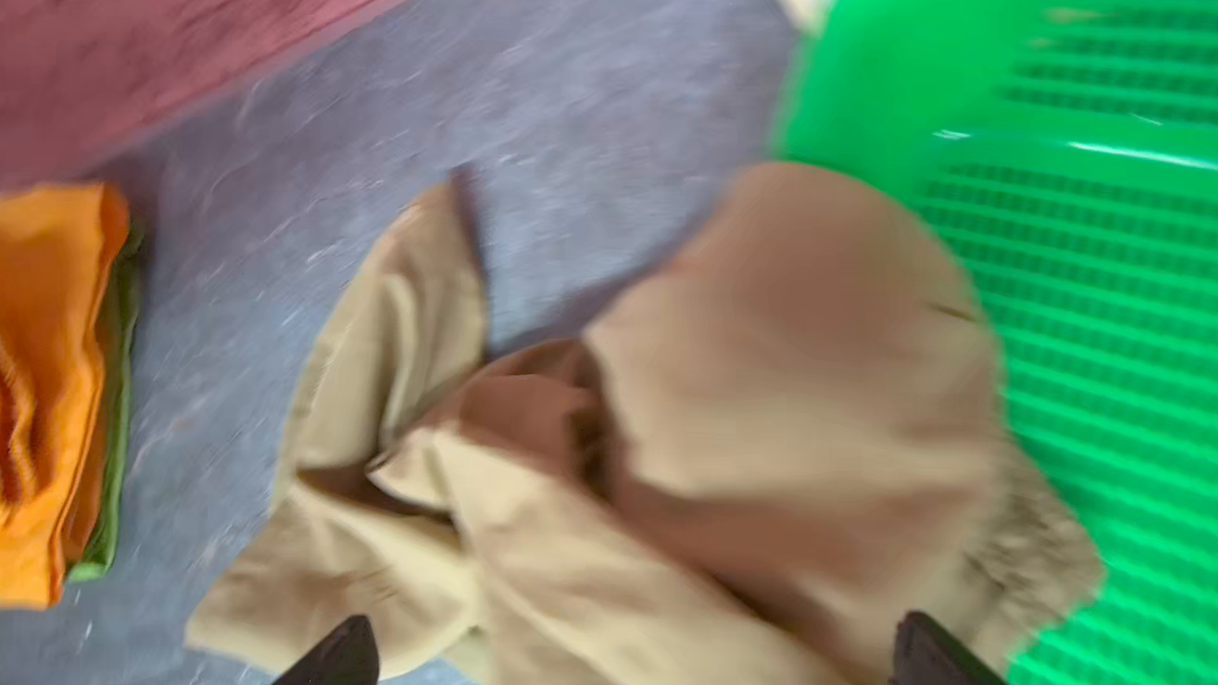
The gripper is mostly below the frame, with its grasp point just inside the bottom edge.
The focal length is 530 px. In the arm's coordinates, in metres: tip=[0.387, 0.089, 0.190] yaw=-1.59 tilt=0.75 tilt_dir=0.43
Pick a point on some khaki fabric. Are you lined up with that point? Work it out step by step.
Khaki fabric: pixel (659, 516)
Where the gripper would land, going straight down: (689, 591)
Gap right in the picture ≈ -0.013 m
Gap up in the picture ≈ 0.016 m
Picture right, in the arm's axes = (cos(yaw), sin(yaw)) = (cos(-1.59), sin(-1.59)) = (-0.019, -1.000)
Picture up, in the arm's axes = (-sin(yaw), cos(yaw)) = (1.000, -0.019)
Move = gap right * picture right + gap up * picture up = -0.013 * (-0.019, -1.000) + 0.016 * (1.000, -0.019) = (0.016, 0.013) m
Goal = tip + move = (0.387, 0.089) + (0.016, 0.013) = (0.403, 0.102) m
Length of the move = sqrt(0.016^2 + 0.013^2) = 0.021 m
Lined up (within 0.02 m)? 0.021 >= 0.02, so no
